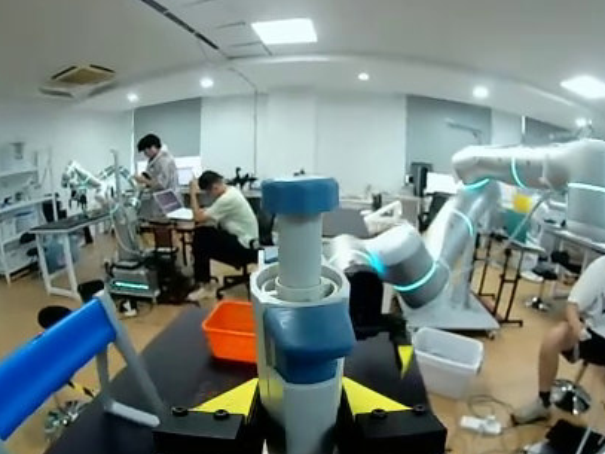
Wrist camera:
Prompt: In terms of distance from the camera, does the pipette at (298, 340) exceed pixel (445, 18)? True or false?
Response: False

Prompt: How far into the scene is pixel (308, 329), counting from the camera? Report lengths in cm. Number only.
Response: 6.7

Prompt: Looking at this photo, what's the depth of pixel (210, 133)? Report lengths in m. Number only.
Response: 5.609

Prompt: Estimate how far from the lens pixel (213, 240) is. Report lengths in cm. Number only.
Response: 262.2

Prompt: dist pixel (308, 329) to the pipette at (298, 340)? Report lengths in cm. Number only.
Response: 0.3

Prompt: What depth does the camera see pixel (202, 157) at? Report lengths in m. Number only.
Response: 5.701

